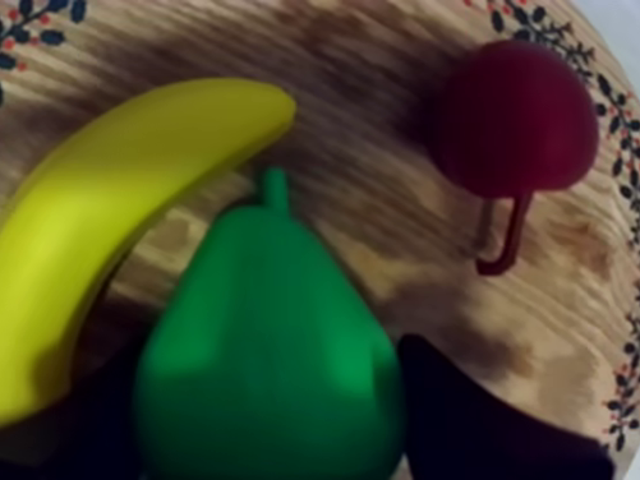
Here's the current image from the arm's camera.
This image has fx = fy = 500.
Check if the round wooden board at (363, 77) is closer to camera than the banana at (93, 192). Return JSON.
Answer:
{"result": false}
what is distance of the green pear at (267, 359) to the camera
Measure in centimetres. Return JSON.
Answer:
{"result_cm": 9.2}
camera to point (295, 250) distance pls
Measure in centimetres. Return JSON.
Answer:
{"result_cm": 10.7}
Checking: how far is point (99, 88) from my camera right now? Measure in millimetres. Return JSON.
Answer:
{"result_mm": 119}
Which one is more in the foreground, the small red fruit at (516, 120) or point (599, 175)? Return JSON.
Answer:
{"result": "small red fruit at (516, 120)"}
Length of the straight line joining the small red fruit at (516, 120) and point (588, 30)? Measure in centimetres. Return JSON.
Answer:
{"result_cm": 7.8}
